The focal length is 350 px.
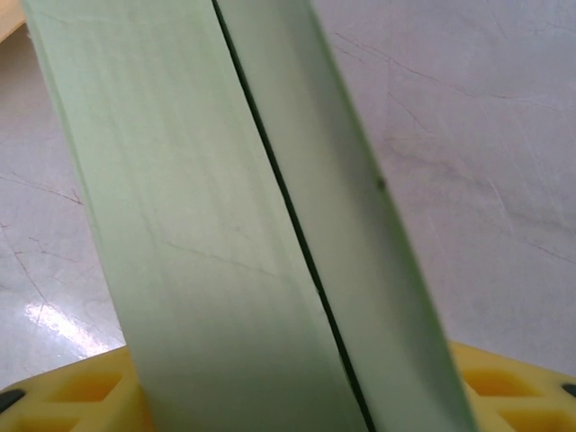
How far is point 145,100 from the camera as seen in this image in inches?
2.55

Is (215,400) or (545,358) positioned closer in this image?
(215,400)

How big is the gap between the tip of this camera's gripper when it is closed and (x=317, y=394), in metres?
0.034

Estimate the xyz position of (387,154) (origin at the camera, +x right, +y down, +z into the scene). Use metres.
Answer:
(0.049, -0.030, 0.168)

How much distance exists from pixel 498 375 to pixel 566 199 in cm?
13.7

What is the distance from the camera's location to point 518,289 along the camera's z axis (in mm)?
162

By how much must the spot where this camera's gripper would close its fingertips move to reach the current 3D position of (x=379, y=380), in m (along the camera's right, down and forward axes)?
(0.015, -0.008, -0.034)

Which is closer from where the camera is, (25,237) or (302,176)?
(302,176)

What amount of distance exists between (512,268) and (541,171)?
0.048 metres

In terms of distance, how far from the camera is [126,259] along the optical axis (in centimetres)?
6.2

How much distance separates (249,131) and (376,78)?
0.131m

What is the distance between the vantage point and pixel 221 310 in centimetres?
6.1

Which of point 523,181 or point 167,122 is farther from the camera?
point 523,181

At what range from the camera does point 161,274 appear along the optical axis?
0.204 ft

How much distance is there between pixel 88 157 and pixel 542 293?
188 mm

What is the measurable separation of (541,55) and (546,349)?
0.139m

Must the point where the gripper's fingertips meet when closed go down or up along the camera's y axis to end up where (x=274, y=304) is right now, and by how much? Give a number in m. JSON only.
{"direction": "up", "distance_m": 0.020}

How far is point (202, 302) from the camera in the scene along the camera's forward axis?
6.1 cm

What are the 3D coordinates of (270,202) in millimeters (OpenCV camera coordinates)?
(-2, -3, 62)

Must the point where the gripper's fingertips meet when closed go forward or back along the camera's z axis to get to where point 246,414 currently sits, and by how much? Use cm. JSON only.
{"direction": "back", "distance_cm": 3.3}

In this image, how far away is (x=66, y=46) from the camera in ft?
0.215

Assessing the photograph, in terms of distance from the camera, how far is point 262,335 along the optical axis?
0.060 m

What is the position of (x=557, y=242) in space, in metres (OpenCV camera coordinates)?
(0.127, 0.012, 0.163)

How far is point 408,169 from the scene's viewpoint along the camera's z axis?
16.8 cm
